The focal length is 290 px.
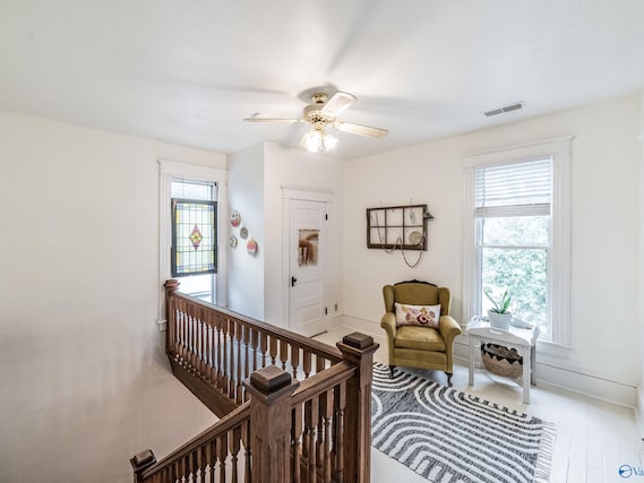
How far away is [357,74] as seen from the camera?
2.13m

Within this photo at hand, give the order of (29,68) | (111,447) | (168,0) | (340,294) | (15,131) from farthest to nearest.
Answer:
(340,294), (111,447), (15,131), (29,68), (168,0)

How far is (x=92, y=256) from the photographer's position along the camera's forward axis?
3001mm

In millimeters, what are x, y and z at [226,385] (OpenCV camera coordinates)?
(-823, 1233, 2472)

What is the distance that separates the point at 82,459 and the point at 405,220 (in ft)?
15.0

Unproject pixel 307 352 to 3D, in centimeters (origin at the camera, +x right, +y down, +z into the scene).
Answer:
(-10, 67, 177)

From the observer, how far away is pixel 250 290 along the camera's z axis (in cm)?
383

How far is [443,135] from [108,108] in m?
3.52

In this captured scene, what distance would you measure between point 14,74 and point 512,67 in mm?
3521

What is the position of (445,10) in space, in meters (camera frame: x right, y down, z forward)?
(0.64, -1.20, 1.56)

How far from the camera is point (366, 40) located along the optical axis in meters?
1.76

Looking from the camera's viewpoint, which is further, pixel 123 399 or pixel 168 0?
pixel 123 399

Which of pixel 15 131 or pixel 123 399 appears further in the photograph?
pixel 123 399

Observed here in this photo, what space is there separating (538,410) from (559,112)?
2.79 m

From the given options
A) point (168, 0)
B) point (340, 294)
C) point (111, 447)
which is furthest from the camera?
point (340, 294)

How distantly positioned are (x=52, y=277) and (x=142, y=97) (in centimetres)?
198

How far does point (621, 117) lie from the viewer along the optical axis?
2.71 metres

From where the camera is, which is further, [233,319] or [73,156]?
[73,156]

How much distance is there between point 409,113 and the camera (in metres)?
2.89

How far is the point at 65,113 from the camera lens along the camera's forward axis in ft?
8.66

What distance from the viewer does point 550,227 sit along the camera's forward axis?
3090 millimetres

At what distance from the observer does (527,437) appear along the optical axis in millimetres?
2340

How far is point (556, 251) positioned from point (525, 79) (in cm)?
170
